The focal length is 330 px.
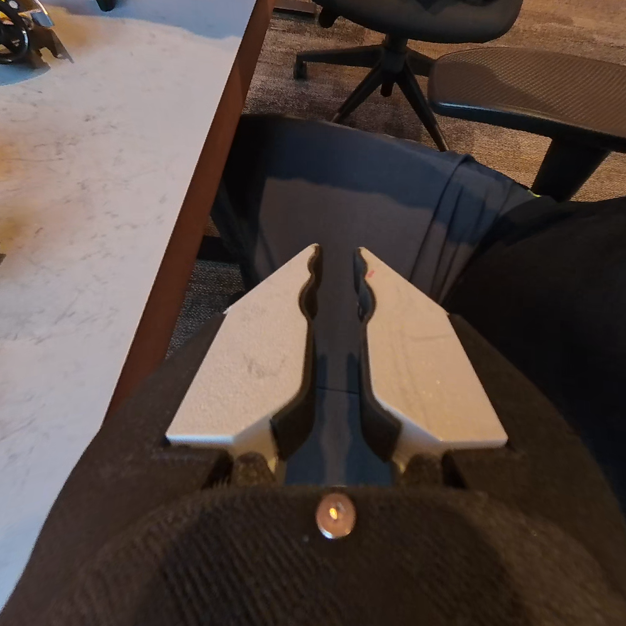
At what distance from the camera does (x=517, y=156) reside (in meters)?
1.07

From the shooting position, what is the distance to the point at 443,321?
90 millimetres

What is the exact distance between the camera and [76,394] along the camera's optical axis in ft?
0.43

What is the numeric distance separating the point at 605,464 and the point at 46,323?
227 mm

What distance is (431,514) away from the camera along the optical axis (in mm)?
52

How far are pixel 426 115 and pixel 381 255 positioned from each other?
933 millimetres

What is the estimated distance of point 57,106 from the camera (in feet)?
0.60

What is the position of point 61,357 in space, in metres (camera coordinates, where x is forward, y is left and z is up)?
(0.137, 0.093, -0.015)

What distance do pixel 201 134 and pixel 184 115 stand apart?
0.02 meters

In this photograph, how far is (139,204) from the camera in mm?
162

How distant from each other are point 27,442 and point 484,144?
135.1 centimetres

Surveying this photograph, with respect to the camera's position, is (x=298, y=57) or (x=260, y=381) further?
(x=298, y=57)

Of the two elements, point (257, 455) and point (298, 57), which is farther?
point (298, 57)

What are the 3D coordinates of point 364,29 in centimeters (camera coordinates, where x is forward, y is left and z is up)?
(126.4, -21.7, 117.8)

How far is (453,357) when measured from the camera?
8.0 cm

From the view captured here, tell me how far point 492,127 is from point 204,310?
1174mm

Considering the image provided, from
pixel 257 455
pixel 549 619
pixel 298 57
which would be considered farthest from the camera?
pixel 298 57

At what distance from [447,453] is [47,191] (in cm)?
19.8

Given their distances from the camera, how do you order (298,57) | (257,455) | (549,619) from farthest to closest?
(298,57), (257,455), (549,619)

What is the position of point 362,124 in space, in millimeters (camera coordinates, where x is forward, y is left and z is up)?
(1083, -176, 653)

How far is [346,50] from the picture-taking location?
1.01 metres

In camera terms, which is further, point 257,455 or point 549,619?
point 257,455

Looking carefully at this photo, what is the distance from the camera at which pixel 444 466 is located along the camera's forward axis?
0.06m
